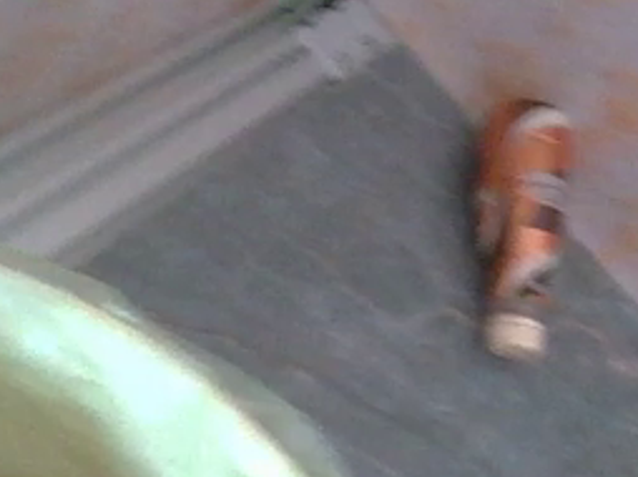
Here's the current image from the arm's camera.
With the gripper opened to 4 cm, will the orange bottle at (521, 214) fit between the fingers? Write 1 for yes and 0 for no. 0
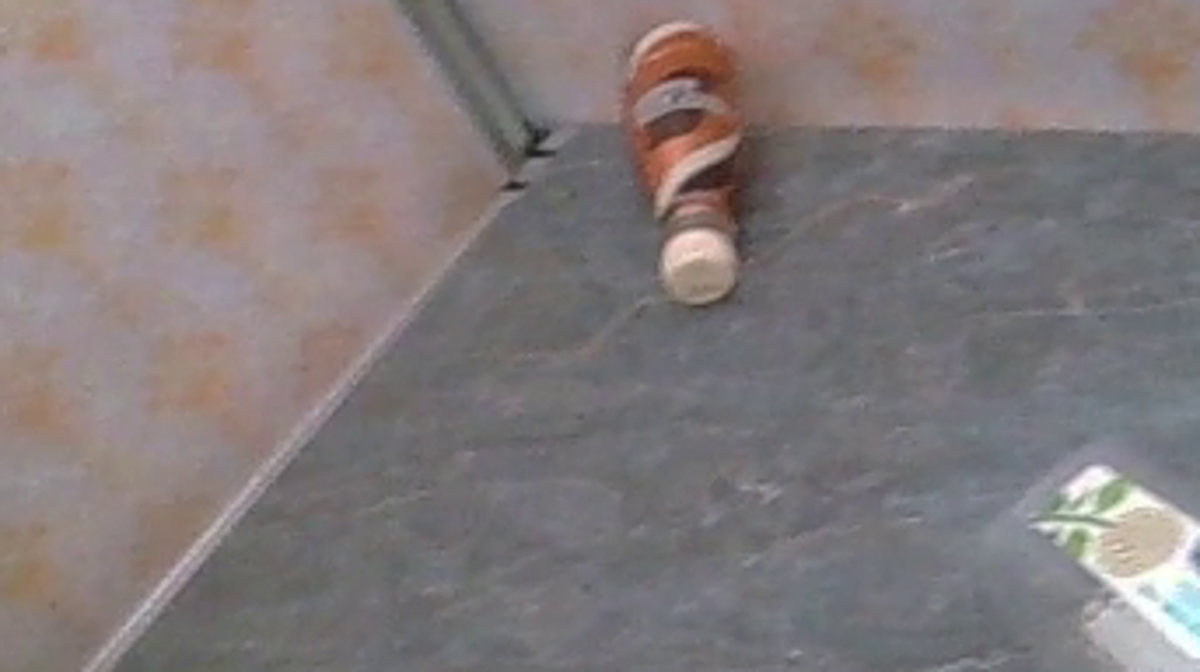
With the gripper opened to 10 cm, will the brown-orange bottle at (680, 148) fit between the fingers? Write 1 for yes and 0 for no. 1
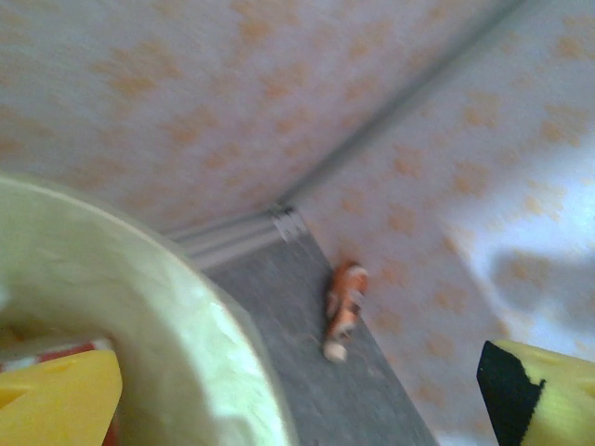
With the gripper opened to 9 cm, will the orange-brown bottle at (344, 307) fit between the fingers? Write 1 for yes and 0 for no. 1
